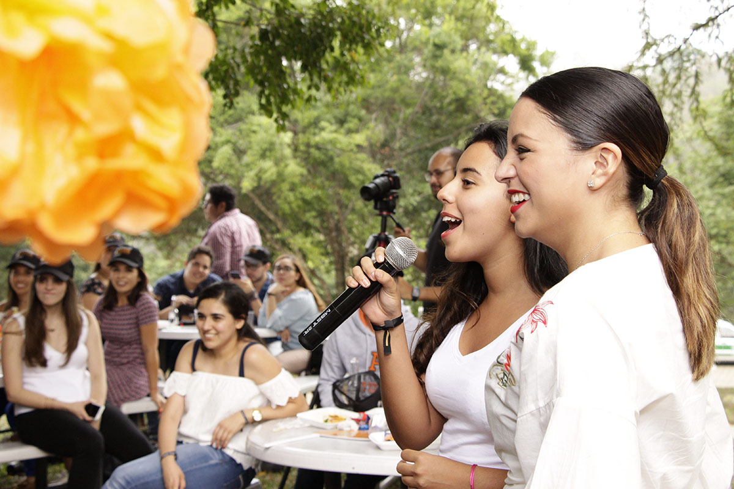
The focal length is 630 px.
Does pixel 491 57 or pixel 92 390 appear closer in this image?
pixel 92 390

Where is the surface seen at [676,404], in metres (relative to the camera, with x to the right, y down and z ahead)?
(0.56, 0.29, 1.13)

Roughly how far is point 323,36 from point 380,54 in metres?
0.66

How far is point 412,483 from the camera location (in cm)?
175

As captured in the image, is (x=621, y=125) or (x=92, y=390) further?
(x=92, y=390)

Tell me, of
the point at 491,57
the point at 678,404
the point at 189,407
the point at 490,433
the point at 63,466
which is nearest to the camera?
the point at 678,404

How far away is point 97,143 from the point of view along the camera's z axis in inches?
15.0

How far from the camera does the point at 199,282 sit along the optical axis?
6.70 metres

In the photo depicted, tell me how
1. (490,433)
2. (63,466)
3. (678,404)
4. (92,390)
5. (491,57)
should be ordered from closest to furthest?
(678,404) < (490,433) < (92,390) < (63,466) < (491,57)

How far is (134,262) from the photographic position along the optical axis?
5215 millimetres

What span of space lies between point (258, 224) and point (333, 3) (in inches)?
319

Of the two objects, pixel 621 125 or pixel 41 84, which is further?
pixel 621 125

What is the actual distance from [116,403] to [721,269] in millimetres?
10425

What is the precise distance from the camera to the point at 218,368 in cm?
371

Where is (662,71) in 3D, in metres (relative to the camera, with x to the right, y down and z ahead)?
(2.46, -1.44, 5.21)

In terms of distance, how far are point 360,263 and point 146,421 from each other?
19.3ft

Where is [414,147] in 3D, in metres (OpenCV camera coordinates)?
(0.97, -1.98, 12.78)

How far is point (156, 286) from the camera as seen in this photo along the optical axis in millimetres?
7430

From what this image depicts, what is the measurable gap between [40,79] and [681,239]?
129 centimetres

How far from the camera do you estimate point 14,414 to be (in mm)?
4047

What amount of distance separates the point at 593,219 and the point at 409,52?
11.6 m

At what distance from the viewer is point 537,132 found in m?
1.32

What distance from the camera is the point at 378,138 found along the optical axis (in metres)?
12.3
